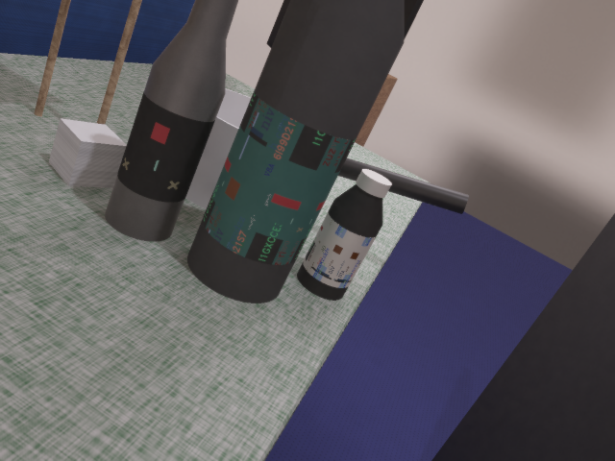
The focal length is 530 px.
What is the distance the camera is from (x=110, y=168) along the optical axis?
0.496 metres

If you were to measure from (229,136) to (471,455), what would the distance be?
2.971 feet

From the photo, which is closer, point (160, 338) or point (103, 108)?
point (160, 338)

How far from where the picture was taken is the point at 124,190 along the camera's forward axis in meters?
0.435

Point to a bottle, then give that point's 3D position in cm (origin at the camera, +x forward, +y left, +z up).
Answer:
(345, 237), at (47.5, -3.4, -0.6)

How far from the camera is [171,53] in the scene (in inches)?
15.70

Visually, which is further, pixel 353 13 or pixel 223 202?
pixel 223 202

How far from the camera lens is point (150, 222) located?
17.50 inches

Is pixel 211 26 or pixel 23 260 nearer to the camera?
pixel 23 260

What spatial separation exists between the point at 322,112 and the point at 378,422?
154.4 centimetres

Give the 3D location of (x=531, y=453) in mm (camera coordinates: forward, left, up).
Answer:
(840, -357, -355)

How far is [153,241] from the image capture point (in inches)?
17.98

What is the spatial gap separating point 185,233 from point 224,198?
9.9 centimetres

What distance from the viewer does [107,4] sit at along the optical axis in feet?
3.177

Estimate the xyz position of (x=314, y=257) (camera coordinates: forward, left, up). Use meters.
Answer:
(0.494, -0.007, -0.026)

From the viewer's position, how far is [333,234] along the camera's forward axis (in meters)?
0.478

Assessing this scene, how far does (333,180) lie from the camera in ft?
1.369

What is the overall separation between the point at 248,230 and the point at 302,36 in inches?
5.78

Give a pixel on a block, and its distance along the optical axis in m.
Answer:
(86, 154), 0.472 m
